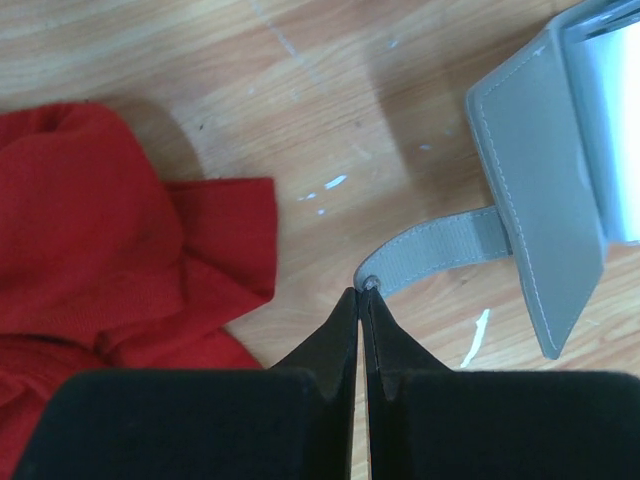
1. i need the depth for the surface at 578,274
15.7 cm
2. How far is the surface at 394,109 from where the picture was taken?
16.2 cm
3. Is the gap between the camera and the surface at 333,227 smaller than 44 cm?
Yes
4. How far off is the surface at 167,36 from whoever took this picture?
14.7 cm
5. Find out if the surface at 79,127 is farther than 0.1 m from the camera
Yes
